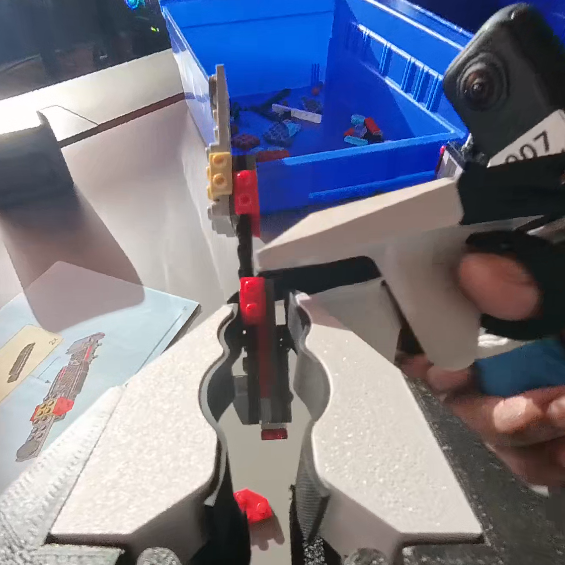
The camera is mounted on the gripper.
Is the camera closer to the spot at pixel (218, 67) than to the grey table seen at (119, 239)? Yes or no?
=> yes
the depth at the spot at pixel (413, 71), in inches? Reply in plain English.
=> From the lens, the spot at pixel (413, 71) is about 16.6 in away.
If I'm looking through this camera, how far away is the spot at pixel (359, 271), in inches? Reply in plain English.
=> The spot at pixel (359, 271) appears at a camera distance of 6.1 in.
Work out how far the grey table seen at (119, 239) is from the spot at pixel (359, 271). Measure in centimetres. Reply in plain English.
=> The real-world distance between the grey table seen at (119, 239) and the spot at pixel (359, 271) is approximately 25.0 cm.
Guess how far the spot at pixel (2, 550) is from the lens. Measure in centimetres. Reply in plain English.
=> The camera sees the spot at pixel (2, 550) at a depth of 5.4 cm.
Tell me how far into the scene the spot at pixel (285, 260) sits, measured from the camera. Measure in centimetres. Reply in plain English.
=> The z-distance from the camera to the spot at pixel (285, 260) is 12.3 cm.
